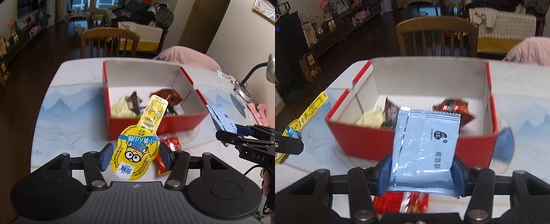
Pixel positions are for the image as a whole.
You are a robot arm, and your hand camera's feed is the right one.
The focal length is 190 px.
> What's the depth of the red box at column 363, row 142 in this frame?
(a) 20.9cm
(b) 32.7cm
(b)
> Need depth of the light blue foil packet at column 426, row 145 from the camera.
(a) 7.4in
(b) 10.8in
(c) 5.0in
(c)
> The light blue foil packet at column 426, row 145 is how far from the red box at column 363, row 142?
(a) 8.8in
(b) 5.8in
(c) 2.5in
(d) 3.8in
(a)
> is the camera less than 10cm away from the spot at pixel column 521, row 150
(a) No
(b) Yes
(a)
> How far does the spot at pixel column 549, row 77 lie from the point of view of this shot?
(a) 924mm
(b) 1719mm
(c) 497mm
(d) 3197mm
(c)
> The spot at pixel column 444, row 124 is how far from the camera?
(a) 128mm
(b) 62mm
(a)
